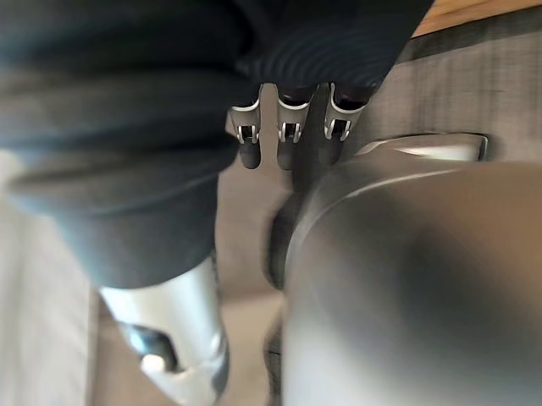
Query: please estimate depth for the spot at (202, 174)
Report lengths in cm. A rough figure will do. Format: JSON
Result: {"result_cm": 6}
Query: the spot at (20, 107) further from lens than the spot at (206, 337)
Format: JSON
Result: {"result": false}
Query: what depth is the spot at (187, 335) at
Report lengths in cm. A rough figure will do. Format: JSON
Result: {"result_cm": 8}
Query: The spot at (206, 337) and the spot at (202, 174): distance in cm? A rough figure will do. Format: JSON
Result: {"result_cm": 6}
